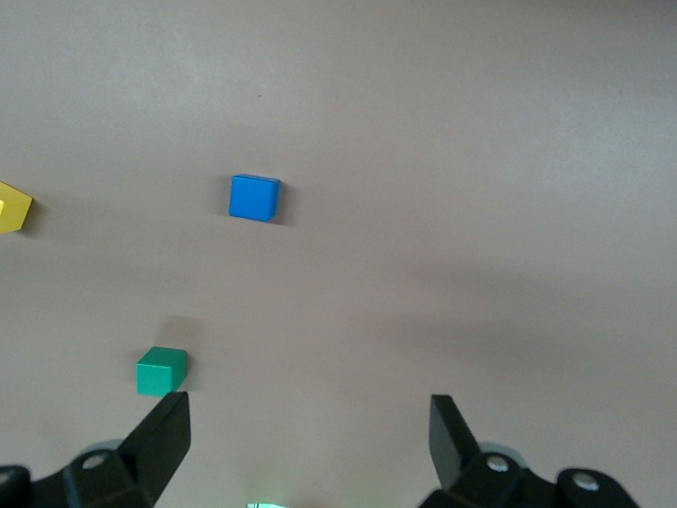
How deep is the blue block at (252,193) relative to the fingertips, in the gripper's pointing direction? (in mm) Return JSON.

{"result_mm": 338}

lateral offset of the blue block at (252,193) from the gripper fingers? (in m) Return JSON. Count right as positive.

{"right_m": -0.092}

